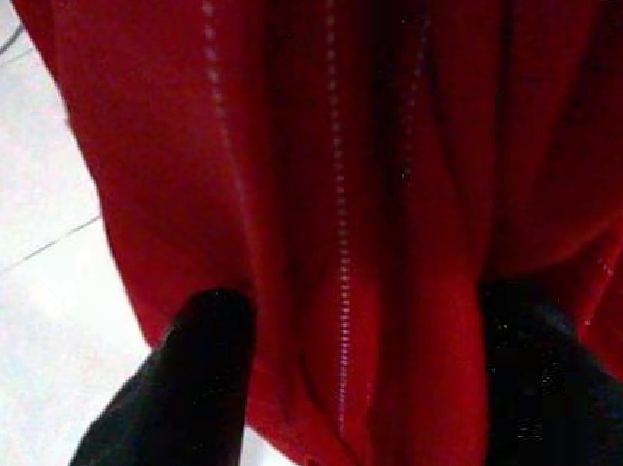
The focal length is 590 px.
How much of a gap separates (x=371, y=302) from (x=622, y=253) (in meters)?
0.042

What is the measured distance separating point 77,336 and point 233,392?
814 mm

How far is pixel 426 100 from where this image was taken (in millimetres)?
62

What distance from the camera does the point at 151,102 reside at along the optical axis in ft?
0.228

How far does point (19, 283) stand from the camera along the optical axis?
0.892 meters

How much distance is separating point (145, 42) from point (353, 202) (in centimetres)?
2.9

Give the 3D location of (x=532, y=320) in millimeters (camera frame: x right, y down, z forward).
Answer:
(27, 11, 71)

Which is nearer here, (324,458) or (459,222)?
(459,222)

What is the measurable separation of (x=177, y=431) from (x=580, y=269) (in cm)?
5.7

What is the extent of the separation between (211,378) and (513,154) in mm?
46

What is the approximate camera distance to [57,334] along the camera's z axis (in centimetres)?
82.5

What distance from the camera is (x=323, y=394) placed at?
103mm

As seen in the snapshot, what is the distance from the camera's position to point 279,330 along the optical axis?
9.2 centimetres

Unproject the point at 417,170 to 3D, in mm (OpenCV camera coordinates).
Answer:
(12, -7, 65)

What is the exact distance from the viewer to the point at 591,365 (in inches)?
2.51

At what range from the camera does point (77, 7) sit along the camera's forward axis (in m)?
0.066

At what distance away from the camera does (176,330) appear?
8.3 cm

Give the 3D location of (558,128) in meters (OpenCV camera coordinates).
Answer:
(0.027, -0.011, 0.064)

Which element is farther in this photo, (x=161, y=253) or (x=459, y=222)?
(x=161, y=253)

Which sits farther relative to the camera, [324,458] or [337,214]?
[324,458]

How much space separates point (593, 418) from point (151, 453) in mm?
47
